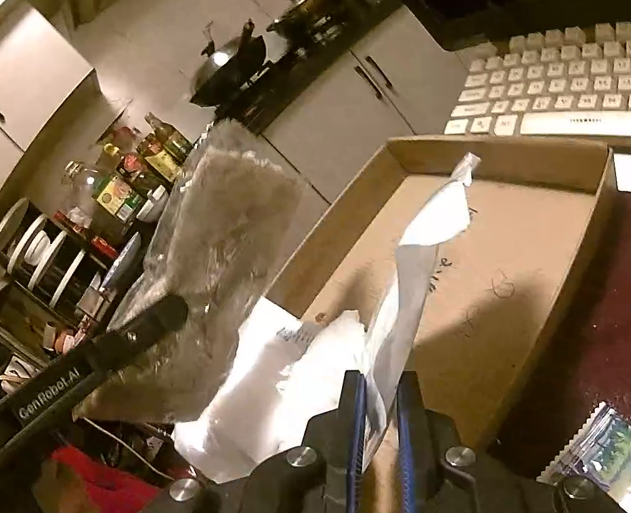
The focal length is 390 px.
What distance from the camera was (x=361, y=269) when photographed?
29.6 centimetres

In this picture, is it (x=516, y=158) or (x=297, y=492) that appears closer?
(x=297, y=492)

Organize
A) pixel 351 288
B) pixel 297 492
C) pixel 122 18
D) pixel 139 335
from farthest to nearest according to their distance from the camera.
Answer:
1. pixel 122 18
2. pixel 351 288
3. pixel 139 335
4. pixel 297 492

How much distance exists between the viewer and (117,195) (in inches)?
40.04

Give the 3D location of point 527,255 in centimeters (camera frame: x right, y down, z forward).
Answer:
(11.9, -0.2, 19.4)

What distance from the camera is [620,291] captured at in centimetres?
14.2

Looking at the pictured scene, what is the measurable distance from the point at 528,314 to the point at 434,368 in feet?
0.191

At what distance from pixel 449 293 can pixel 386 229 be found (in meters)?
0.100

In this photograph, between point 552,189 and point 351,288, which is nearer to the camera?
point 552,189

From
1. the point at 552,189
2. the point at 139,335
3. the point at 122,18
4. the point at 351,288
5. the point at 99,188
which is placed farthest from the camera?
the point at 122,18

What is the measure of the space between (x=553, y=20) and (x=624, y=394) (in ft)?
0.953

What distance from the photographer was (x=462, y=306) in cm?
20.6

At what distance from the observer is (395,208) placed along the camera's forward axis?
31.5cm

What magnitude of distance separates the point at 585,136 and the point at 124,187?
3.746 ft

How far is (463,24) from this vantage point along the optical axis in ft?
0.987

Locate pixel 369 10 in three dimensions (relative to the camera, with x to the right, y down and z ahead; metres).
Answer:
(0.144, -0.825, 1.097)

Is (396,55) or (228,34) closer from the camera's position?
(396,55)

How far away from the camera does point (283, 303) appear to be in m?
0.303

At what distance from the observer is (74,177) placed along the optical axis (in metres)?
0.975

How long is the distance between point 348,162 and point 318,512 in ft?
3.519

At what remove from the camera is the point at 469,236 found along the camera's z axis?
0.235 metres

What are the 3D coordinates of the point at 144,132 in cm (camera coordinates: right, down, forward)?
(-57.9, -40.8, 114.8)

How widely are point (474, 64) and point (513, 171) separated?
0.139 metres
